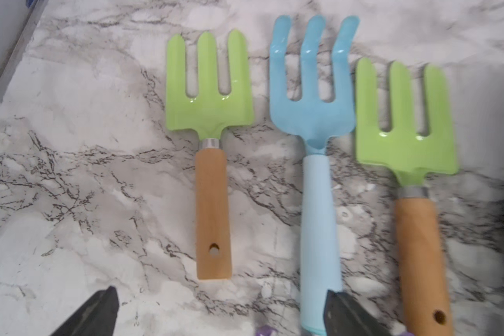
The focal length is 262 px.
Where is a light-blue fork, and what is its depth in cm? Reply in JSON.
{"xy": [312, 108], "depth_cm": 20.0}
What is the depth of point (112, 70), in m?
0.23
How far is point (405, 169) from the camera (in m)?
0.18
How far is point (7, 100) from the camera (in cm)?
22.4
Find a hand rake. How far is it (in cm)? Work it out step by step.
Location: (212, 158)
Endpoints: (203, 33), (223, 278)
Span in pixels = √((223 - 203)² + (278 - 33)²) = 246 px
Actual span ≈ 18.3 cm
Distance from the camera = focal length · actual span / span in pixels = 262 · 18.3 / 246 = 19.5 cm
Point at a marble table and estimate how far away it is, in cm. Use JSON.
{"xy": [67, 198], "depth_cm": 19.7}
